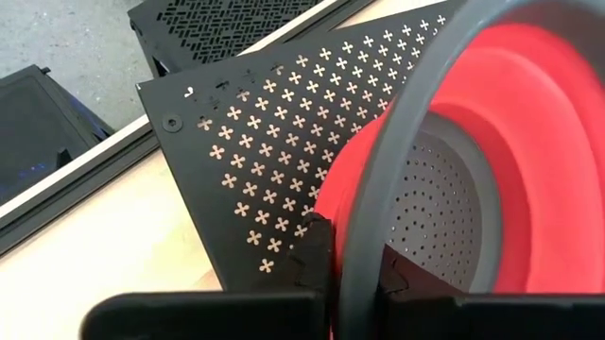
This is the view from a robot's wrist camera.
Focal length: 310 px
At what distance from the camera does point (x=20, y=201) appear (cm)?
22.2 centimeters from the camera.
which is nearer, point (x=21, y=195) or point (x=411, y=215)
Point (x=411, y=215) is closer to the camera.
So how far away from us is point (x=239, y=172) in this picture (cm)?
15.3 centimeters or so.
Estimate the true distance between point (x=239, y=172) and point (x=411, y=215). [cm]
About 9.1 centimeters apart.
